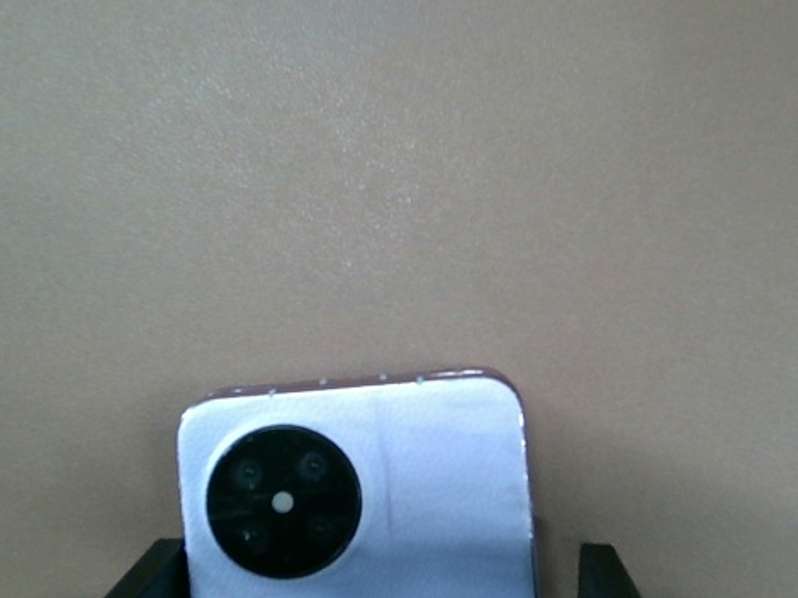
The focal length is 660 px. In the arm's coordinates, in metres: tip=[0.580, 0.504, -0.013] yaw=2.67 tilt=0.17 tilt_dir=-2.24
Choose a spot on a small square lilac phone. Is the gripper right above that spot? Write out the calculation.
Small square lilac phone: at (396, 503)
Going straight down, the gripper lands at: (392, 559)
Gap right in the picture ~ 0.002 m
Gap up in the picture ~ 0.019 m
Picture right, in the arm's axes = (cos(yaw), sin(yaw)) = (cos(2.67), sin(2.67)) = (-0.891, 0.454)
Picture up, in the arm's axes = (-sin(yaw), cos(yaw)) = (-0.454, -0.891)
Move = gap right * picture right + gap up * picture up = 0.002 * (-0.891, 0.454) + 0.019 * (-0.454, -0.891) = (-0.010, -0.016) m
New position = tip + move = (0.580, 0.504) + (-0.010, -0.016) = (0.570, 0.488) m
Distance to move = sqrt((-0.010)**2 + (-0.016)**2) = 0.019 m
Lined up (within 0.02 m)? 0.019 < 0.02, so yes
